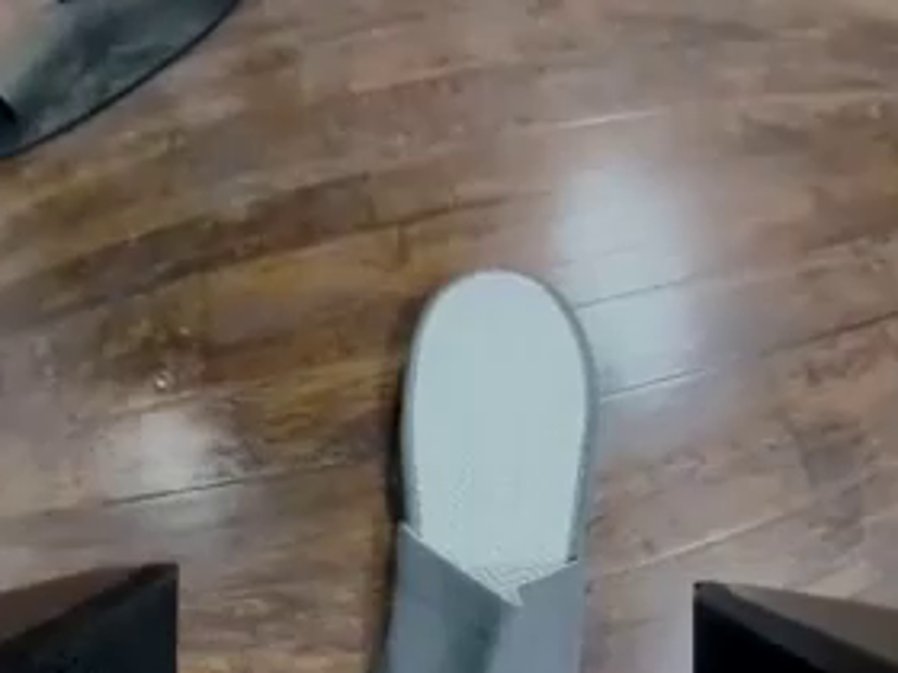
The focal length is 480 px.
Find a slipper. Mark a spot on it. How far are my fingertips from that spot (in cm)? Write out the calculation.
Where the fingertips would meet: pixel (413, 580), depth ≈ 10.7 cm
Slipper: pixel (485, 549), depth ≈ 24.8 cm
Ahead = object depth - fingertip depth = 24.8 - 10.7 = 14.1 cm
Right of the fingertips ≈ 3.0 cm
Down from the fingertips ≈ 5.3 cm
Distance = sqrt(ahead^2 + right^2 + down^2) = sqrt(14.1^2 + 3.0^2 + 5.3^2) = 15.4 cm
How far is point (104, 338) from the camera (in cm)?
37.2
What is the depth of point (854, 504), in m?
0.267
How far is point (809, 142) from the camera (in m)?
0.384
